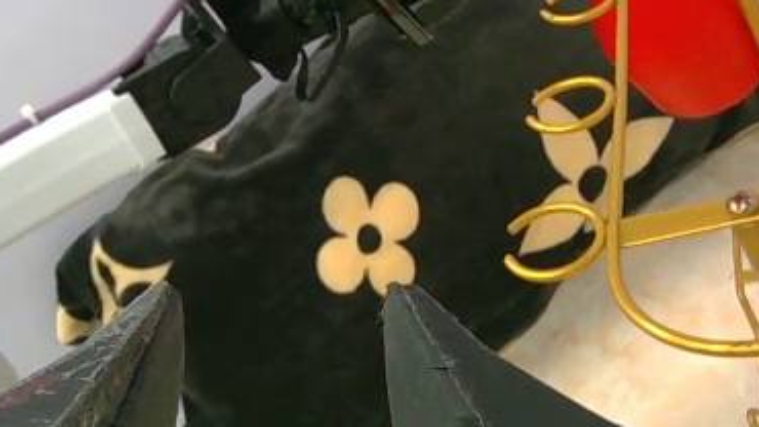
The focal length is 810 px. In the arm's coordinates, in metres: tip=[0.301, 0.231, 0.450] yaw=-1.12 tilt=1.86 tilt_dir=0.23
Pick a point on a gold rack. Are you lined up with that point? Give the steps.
Gold rack: at (747, 212)
Going straight down, the gripper lands: below the picture
Error right in the picture ≈ 0.090 m
Error up in the picture ≈ 0.073 m
Picture right, in the arm's axes = (cos(yaw), sin(yaw)) = (cos(-1.12), sin(-1.12)) = (0.436, -0.900)
Picture up, in the arm's axes = (-sin(yaw), cos(yaw)) = (0.900, 0.436)
Move = error right × picture right + error up × picture up = 0.090 × (0.436, -0.900) + 0.073 × (0.900, 0.436) = (0.105, -0.049) m
Target = tip + move = (0.301, 0.231) + (0.105, -0.049) = (0.406, 0.182) m
Length of the move = √(0.105² + (-0.049)²) = 0.116 m
Lined up (within 0.02 m)? 0.116 ≥ 0.02, so no
